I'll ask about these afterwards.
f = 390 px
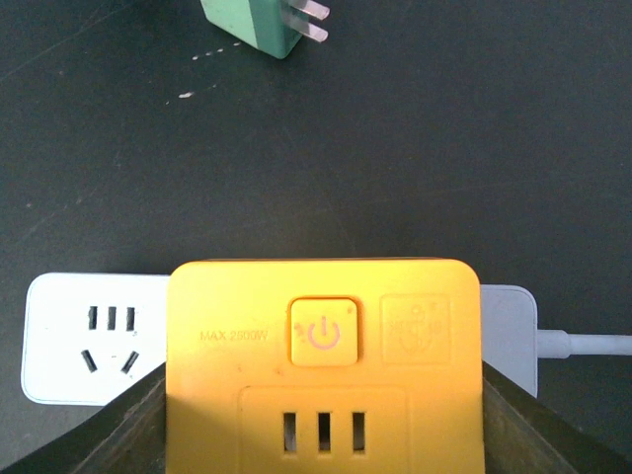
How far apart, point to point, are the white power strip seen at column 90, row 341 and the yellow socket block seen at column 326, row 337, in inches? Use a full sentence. From the white power strip seen at column 90, row 341 to the yellow socket block seen at column 326, row 337 it is 3.8 inches.
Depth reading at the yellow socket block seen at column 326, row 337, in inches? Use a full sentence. The yellow socket block seen at column 326, row 337 lies at roughly 2.7 inches from the camera.
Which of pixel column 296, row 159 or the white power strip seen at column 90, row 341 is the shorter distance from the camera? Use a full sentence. Between pixel column 296, row 159 and the white power strip seen at column 90, row 341, the one more in the foreground is the white power strip seen at column 90, row 341.
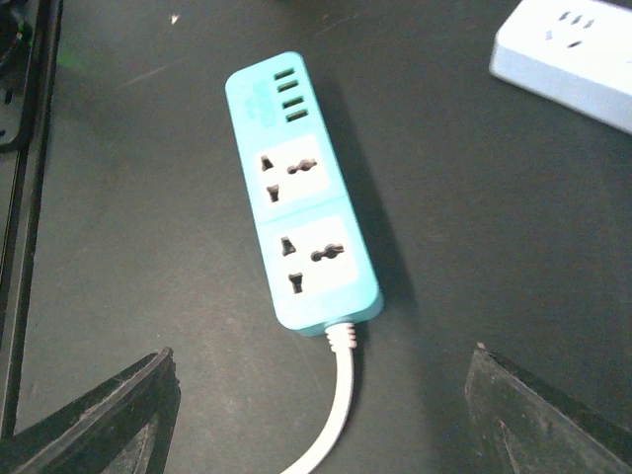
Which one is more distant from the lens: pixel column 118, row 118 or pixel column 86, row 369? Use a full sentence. Comparing pixel column 86, row 369 and pixel column 118, row 118, the more distant object is pixel column 118, row 118.
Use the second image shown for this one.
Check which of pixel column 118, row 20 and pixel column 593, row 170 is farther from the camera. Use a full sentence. Comparing pixel column 593, row 170 and pixel column 118, row 20, the more distant object is pixel column 118, row 20.
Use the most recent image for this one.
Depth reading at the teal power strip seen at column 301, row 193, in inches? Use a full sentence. Looking through the camera, the teal power strip seen at column 301, row 193 is about 7.8 inches away.
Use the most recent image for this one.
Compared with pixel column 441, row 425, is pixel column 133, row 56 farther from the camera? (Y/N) Y
